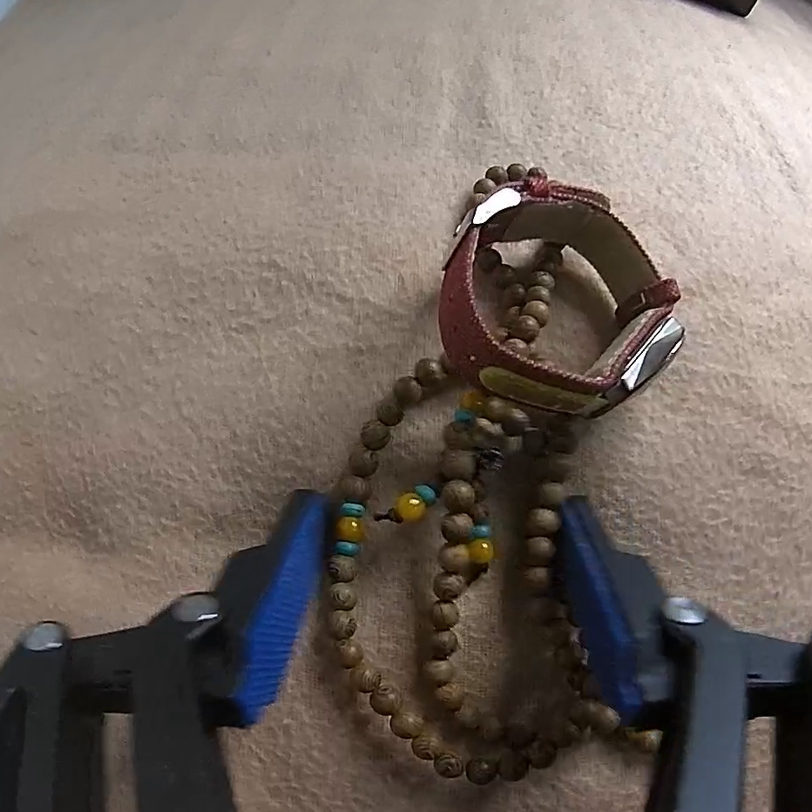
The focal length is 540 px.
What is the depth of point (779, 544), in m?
0.114
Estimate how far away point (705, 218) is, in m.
0.156
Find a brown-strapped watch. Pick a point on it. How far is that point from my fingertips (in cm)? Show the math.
Where the fingertips would meet: pixel (434, 508), depth: about 13.1 cm
Brown-strapped watch: pixel (537, 206), depth: about 12.2 cm
Ahead = object depth - fingertip depth = 12.2 - 13.1 = -0.9 cm
Right of the fingertips: about 2.5 cm
Down from the fingertips: about -7.3 cm
Total distance = sqrt(ahead^2 + right^2 + down^2) = sqrt((-0.9)^2 + 2.5^2 + (-7.3)^2) = 7.8 cm
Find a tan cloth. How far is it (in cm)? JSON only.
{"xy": [126, 297], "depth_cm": 13.5}
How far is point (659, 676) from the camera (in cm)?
6.5
